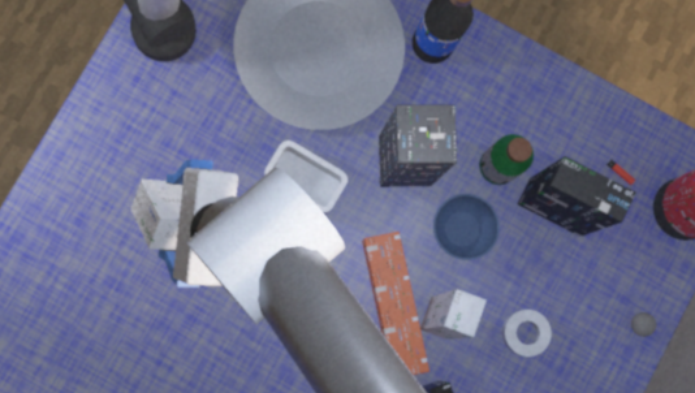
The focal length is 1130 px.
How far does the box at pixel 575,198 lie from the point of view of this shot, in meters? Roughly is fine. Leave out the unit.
1.4
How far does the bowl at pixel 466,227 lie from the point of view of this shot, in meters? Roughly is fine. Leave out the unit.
1.5
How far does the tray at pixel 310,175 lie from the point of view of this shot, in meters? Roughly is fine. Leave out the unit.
1.5
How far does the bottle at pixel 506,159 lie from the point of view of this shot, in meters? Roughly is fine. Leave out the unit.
1.5
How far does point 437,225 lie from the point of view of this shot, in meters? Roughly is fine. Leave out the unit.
1.5
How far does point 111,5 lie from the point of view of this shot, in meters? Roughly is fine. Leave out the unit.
2.5
